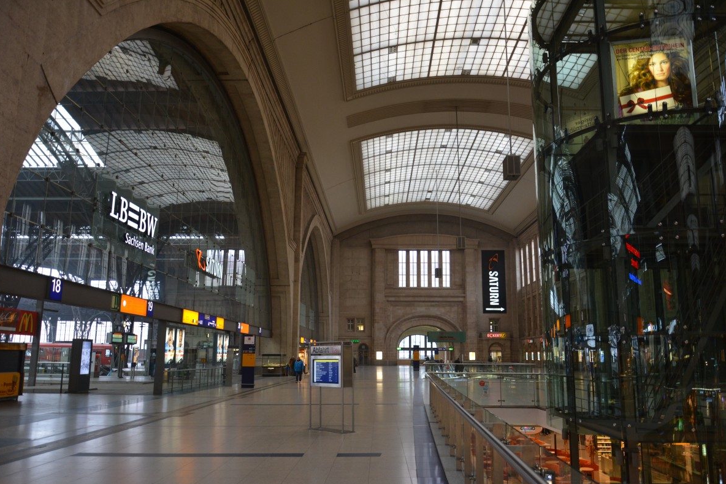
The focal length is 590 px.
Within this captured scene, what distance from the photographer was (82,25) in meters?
9.52

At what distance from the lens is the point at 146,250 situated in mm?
17355

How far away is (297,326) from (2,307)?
720 inches

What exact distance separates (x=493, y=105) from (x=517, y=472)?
33.5 m

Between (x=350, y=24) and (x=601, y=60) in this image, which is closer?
(x=601, y=60)

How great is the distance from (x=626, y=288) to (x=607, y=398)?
157cm

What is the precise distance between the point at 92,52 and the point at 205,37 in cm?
865

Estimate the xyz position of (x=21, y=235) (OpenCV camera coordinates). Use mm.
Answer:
(-6574, -130, 11323)

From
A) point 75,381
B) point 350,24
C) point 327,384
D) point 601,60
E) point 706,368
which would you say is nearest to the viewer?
point 706,368

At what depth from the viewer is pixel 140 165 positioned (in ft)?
55.6

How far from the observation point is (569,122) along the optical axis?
9549 mm

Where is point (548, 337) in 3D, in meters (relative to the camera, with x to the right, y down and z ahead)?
(3.29, 1.69, 10.49)

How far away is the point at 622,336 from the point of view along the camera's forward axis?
8.16m

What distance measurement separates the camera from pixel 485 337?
57417mm

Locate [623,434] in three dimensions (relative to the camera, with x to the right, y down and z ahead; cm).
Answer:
(351, 259, 796)

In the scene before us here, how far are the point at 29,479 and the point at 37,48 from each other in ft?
18.9

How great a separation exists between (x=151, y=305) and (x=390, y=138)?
27604mm

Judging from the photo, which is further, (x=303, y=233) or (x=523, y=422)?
(x=303, y=233)

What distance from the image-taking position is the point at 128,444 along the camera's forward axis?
8959mm

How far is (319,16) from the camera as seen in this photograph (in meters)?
23.0

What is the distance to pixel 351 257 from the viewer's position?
59.2 metres

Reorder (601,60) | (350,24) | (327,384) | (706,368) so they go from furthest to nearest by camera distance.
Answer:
(350,24) > (327,384) > (601,60) > (706,368)

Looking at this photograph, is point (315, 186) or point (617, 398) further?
point (315, 186)
